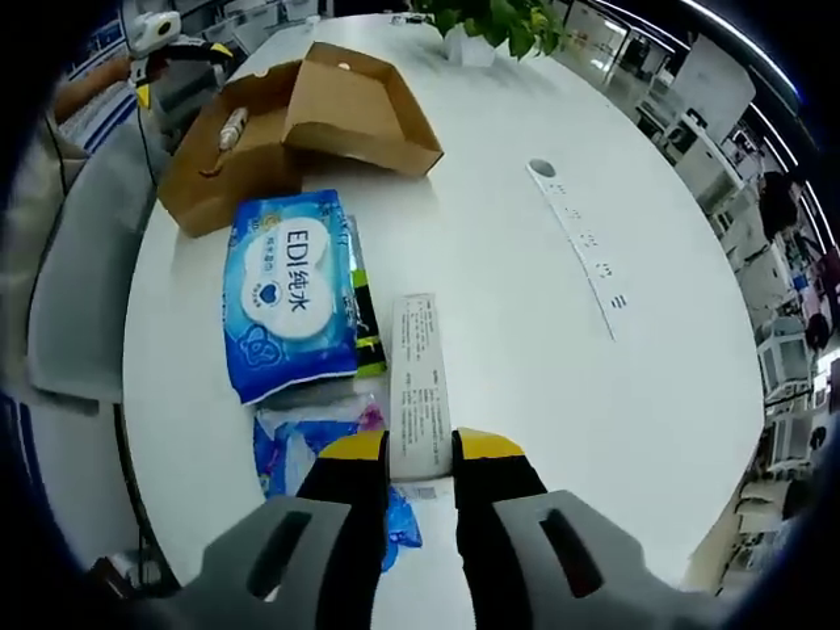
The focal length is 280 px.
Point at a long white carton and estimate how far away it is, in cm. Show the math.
Position in the image: (419, 381)
Edge pixels: (390, 388), (445, 386)
Size in the image = sqrt((445 - 390)**2 + (388 - 386)**2) = 55 px
Physical size ~ 2.7 cm
Distance from the camera = focal length * physical size / size in the image = 280 * 2.7 / 55 = 13.7 cm
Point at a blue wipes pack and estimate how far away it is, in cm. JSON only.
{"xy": [292, 307], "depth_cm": 18.3}
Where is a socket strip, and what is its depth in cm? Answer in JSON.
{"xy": [578, 243], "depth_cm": 28.3}
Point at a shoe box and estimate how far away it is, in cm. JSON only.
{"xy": [307, 125], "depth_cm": 17.2}
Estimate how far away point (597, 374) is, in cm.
22.8
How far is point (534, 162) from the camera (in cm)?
33.2
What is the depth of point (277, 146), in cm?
19.0
